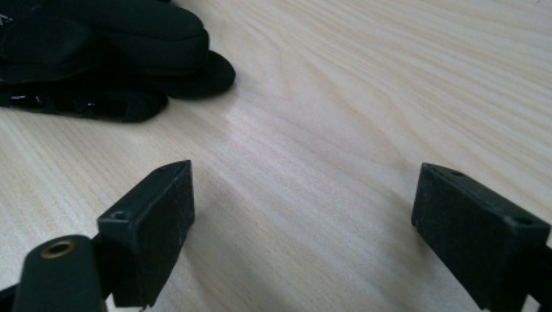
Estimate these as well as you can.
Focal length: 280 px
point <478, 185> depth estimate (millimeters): 73
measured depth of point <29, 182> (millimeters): 110
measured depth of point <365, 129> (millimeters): 122
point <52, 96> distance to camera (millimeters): 120
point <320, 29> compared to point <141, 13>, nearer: point <141, 13>
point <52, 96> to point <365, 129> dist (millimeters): 135
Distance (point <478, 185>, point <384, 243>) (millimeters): 38
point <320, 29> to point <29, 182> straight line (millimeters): 152
